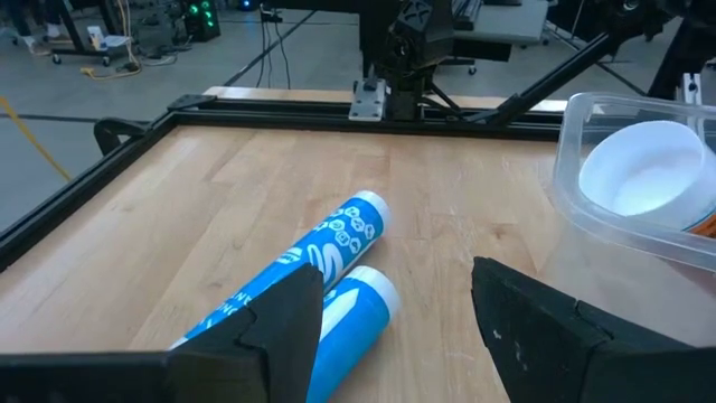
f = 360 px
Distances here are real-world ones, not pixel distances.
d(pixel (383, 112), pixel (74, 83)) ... 381.8 cm
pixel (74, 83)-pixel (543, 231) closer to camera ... pixel (543, 231)
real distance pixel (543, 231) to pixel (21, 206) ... 235.8 cm
